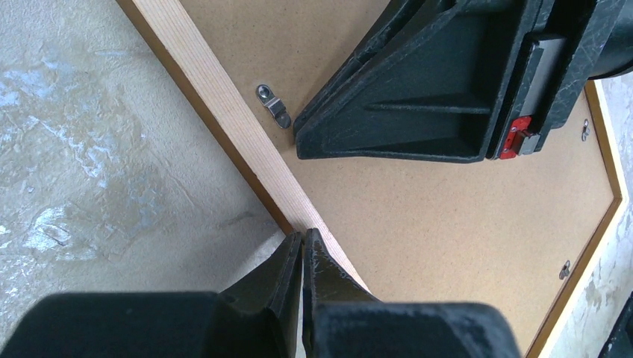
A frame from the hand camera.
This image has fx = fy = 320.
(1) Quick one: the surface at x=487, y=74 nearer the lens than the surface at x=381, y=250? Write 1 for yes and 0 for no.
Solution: 1
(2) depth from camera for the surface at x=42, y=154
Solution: 11.6 centimeters
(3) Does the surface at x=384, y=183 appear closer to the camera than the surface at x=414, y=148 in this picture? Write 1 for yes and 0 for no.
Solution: 0
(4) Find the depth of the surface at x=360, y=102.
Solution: 12.8 centimeters
